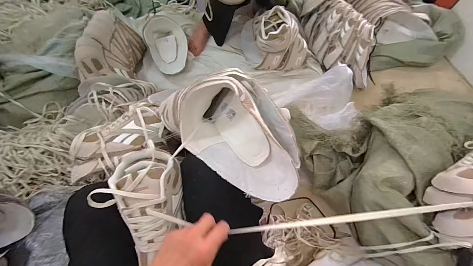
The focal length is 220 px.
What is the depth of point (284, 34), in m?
0.808
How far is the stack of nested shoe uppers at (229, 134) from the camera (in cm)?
38.5
